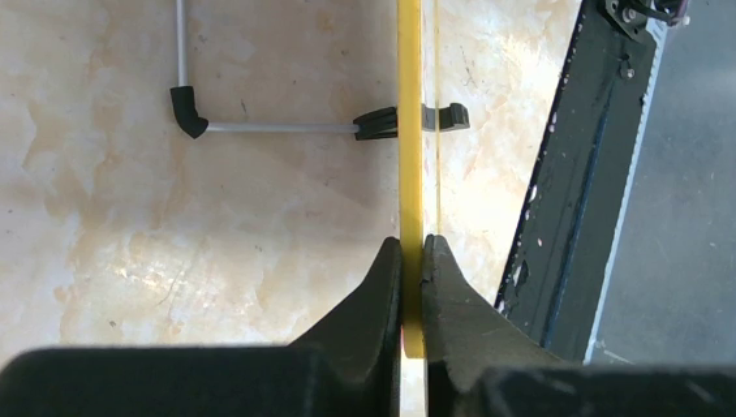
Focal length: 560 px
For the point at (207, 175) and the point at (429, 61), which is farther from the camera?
the point at (429, 61)
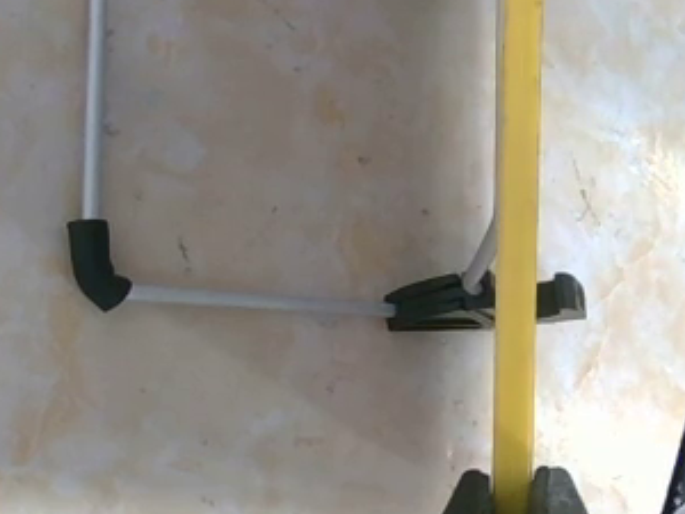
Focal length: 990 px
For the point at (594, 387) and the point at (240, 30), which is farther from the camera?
the point at (594, 387)
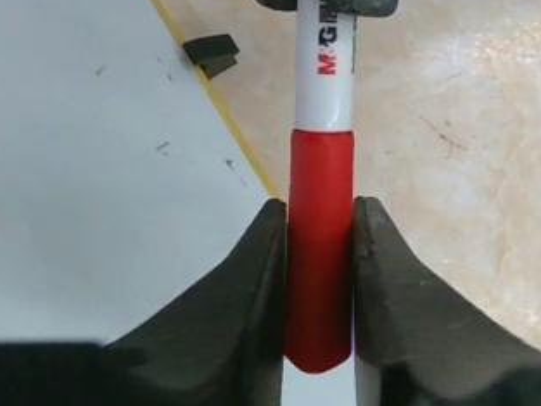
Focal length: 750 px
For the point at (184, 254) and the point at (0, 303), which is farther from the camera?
the point at (184, 254)
